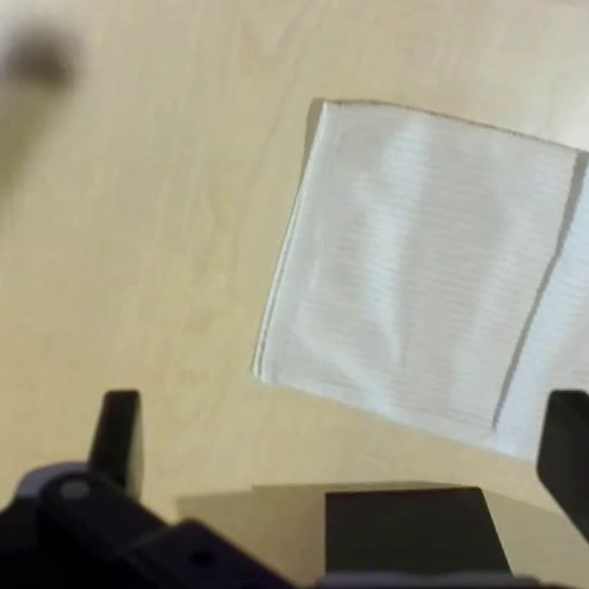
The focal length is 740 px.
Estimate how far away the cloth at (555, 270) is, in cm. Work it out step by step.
Real size ≈ 21.6 cm
Edges: (520, 455), (579, 152)
Apparent size = √((579 - 520)² + (455 - 152)²) = 309 px
Depth = focal length · real size / apparent size = 740 · 21.6 / 309 = 51.7 cm
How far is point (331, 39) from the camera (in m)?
0.480
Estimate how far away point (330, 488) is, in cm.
59.7
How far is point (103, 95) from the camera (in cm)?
52.0
